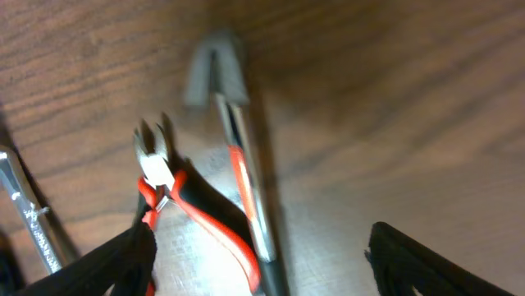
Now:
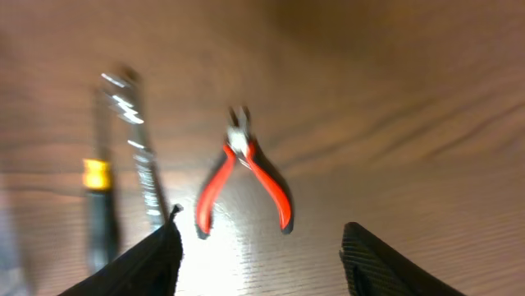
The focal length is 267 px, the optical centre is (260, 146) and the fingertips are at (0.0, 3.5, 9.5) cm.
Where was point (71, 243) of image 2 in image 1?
out of view
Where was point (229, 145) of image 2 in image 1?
[145, 179]
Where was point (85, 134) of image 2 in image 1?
out of view
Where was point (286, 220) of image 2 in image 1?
[257, 279]
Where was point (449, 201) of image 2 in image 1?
out of view
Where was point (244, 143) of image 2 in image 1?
[169, 173]
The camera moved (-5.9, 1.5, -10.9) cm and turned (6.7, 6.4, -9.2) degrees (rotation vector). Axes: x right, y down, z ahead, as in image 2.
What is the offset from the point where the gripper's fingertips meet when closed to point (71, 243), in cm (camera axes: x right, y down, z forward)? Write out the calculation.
Same point in image 1: out of view, so can't triangulate
Depth by eye ≈ 24.2 cm
Right of the camera ≈ -17.3 cm
Down from the camera ≈ 8.9 cm
From the fingertips = (right, down, depth) − fingertips = (-17.3, 8.9, 24.2) − (0.0, 3.5, 9.5) = (-17.3, 5.4, 14.7) cm
Between the fingers? no
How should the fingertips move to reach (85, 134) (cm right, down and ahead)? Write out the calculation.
Same point in image 1: out of view, so can't triangulate
Depth by eye ≈ 22.8 cm
Right of the camera ≈ -15.1 cm
Down from the camera ≈ -1.1 cm
From the fingertips = (right, down, depth) − fingertips = (-15.1, -1.1, 22.8) − (0.0, 3.5, 9.5) = (-15.1, -4.6, 13.3) cm
Between the fingers? no
